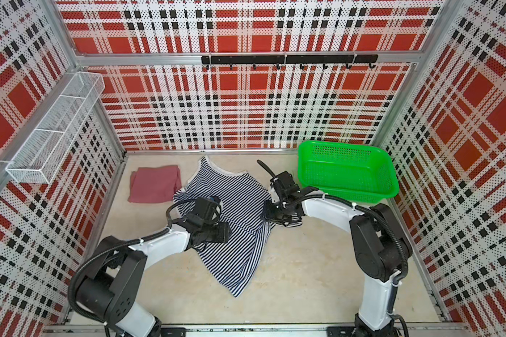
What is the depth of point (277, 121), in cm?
117.8
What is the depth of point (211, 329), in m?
0.781
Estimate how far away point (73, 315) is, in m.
0.805
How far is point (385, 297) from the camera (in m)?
0.572
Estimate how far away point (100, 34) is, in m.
0.862
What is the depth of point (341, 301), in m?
0.825
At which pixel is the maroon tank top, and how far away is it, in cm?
(163, 183), 109.1 cm
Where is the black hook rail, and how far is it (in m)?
(348, 59), 0.907 m
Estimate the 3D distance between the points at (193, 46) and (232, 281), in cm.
78.9
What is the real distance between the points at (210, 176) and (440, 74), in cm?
88.9
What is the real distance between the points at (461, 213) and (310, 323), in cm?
55.4
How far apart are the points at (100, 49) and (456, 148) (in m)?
1.186
